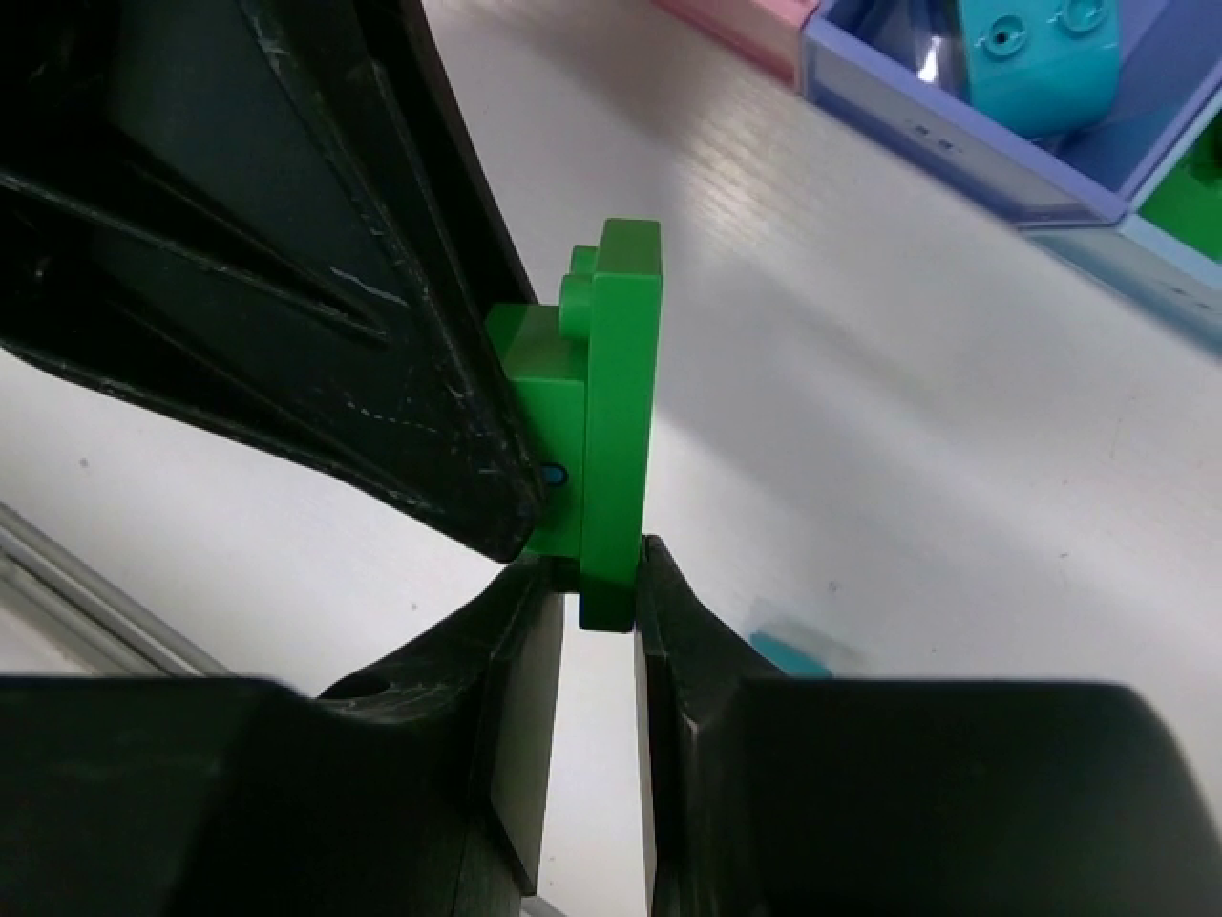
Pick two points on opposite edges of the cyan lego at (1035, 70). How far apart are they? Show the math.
Actual size ~ 3.4 cm
Endpoints: (965, 70), (1117, 70)
Size in pixels = 1117 - 965 = 152 px
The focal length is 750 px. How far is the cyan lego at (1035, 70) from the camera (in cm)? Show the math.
Distance from the camera = focal length * actual size / size in pixels = 750 * 3.4 / 152 = 16.8 cm
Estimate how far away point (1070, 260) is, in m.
0.21
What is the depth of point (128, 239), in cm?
9.2
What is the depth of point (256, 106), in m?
0.08
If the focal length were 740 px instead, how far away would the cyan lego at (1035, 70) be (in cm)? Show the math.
Distance from the camera = focal length * actual size / size in pixels = 740 * 3.4 / 152 = 16.6 cm
